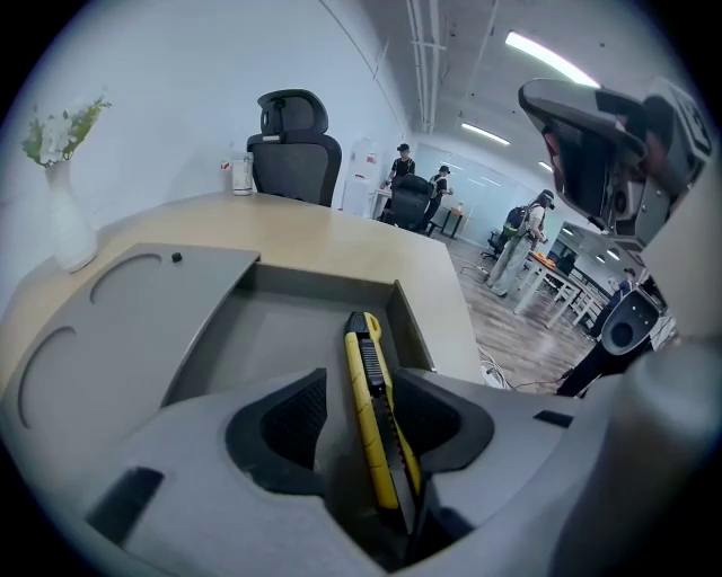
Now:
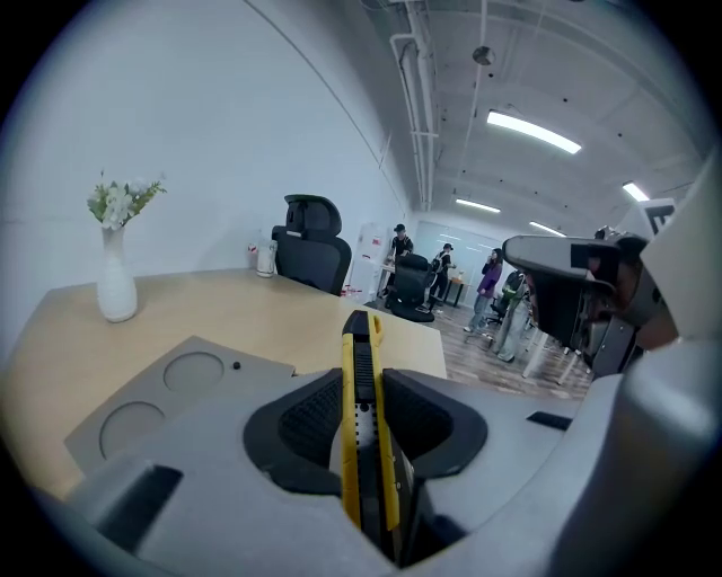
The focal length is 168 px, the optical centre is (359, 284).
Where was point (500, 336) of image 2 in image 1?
[495, 271]
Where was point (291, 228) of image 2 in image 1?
[267, 132]
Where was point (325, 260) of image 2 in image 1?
[310, 165]
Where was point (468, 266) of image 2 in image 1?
[469, 198]
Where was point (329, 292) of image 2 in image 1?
[318, 203]
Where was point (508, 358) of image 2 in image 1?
[501, 293]
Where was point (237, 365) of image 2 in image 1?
[177, 257]
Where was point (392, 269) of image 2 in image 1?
[388, 194]
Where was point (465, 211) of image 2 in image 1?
[471, 138]
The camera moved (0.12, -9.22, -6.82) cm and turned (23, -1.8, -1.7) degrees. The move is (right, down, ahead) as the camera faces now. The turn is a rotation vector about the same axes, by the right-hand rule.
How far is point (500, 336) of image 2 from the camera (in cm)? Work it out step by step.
Same point in image 1: (495, 271)
Lens distortion: too large to triangulate
Depth by eye ≈ 203.2 cm
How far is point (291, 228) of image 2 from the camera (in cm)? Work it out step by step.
Same point in image 1: (267, 132)
Lens distortion: too large to triangulate
Depth by eye ≈ 72.2 cm
